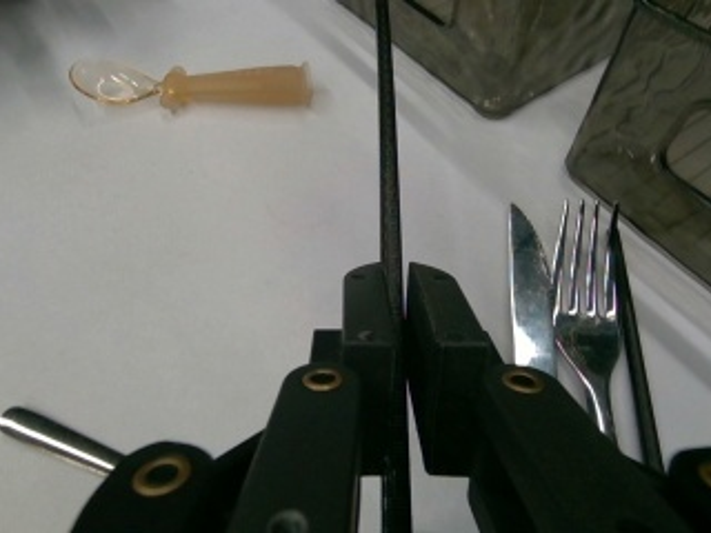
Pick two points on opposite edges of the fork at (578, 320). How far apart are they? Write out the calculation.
Actual size ≈ 2.2 cm
Opposite edges: (554, 320), (616, 320)
Size in the image = 616 - 554 = 62 px
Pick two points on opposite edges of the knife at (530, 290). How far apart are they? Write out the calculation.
Actual size ≈ 1.5 cm
Opposite edges: (512, 290), (554, 290)
Size in the image = 554 - 512 = 42 px
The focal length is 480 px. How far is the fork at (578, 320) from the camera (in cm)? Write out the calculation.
Depth = focal length × actual size / size in the image = 480 × 2.2 / 62 = 17.0 cm
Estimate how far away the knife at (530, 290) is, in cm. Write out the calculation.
Depth = focal length × actual size / size in the image = 480 × 1.5 / 42 = 17.1 cm
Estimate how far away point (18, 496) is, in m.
0.161
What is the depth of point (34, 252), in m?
0.216
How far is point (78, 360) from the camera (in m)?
0.185
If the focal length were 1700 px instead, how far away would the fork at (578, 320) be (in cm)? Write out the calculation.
Depth = focal length × actual size / size in the image = 1700 × 2.2 / 62 = 60.3 cm
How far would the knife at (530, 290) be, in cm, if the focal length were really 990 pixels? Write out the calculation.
Depth = focal length × actual size / size in the image = 990 × 1.5 / 42 = 35.4 cm
